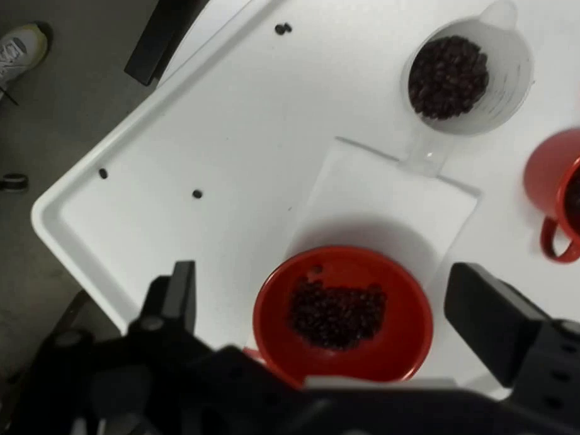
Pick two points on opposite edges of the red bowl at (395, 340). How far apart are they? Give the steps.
Real size: about 16.6 cm
Edge pixels: (252, 317), (431, 311)
Apparent size = sqrt((431 - 252)^2 + (317 - 311)^2) = 179 px
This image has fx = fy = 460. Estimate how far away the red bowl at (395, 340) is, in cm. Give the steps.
Depth = focal length * real size / apparent size = 460 * 16.6 / 179 = 42.7 cm
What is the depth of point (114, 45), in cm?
119.2
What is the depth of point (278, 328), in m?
0.485
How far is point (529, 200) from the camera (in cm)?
43.0
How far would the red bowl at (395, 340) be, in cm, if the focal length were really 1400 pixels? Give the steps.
Depth = focal length * real size / apparent size = 1400 * 16.6 / 179 = 129.8 cm
